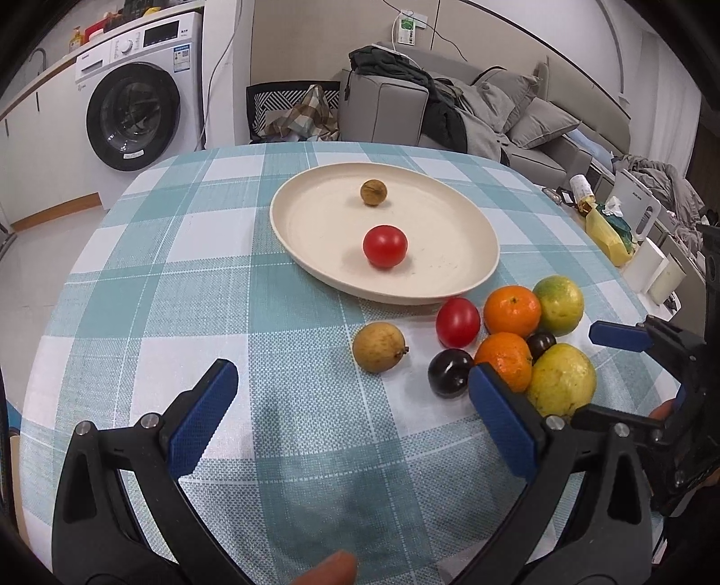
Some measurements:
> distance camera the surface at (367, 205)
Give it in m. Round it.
0.27 m.
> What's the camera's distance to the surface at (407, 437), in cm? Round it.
Somewhere near 13 cm.
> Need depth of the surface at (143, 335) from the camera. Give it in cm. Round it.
The surface at (143, 335) sits about 14 cm away.
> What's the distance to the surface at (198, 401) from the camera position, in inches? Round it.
3 in.
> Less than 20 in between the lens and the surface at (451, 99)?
no
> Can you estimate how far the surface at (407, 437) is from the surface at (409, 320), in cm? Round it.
I get 8 cm.
